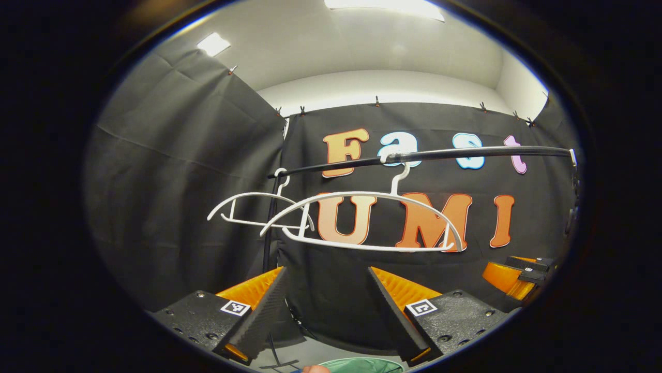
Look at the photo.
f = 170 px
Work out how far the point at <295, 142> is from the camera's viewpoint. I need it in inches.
Approximately 22.1 in.
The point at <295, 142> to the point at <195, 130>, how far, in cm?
I'd say 34.9 cm.
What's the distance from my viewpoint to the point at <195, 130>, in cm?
Roughly 28.1 cm.
